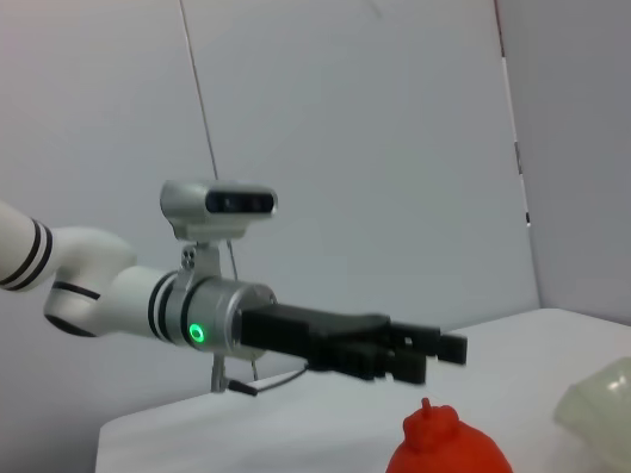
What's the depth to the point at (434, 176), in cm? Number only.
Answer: 91.7
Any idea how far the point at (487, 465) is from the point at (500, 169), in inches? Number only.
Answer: 22.7
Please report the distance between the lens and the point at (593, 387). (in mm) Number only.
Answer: 520
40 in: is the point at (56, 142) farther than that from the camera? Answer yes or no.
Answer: No.
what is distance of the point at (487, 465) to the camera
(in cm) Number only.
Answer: 43.1
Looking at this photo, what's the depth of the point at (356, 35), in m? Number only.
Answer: 0.870
